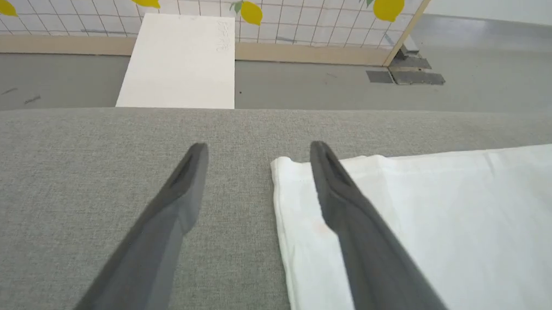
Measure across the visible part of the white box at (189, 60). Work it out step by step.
Actual span: about 22.4 cm
Edge pixels: (130, 59), (234, 61)
Apparent span = sqrt((234 - 130)^2 + (61 - 59)^2) = 104 px
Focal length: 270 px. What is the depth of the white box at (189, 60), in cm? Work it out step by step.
Distance = focal length * actual span / apparent span = 270 * 22.4 / 104 = 58.2 cm
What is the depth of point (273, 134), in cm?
24.3
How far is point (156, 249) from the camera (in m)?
0.07
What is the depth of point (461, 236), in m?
0.19
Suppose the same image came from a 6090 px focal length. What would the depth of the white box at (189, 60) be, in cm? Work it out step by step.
Distance = focal length * actual span / apparent span = 6090 * 22.4 / 104 = 1311.7 cm
